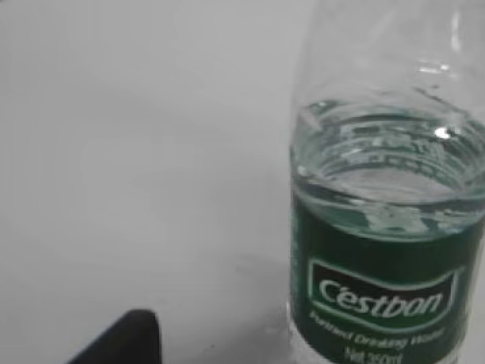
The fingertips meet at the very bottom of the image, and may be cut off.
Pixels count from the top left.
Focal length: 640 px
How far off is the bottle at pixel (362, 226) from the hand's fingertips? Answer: About 59 millimetres from the bottle at pixel (362, 226).
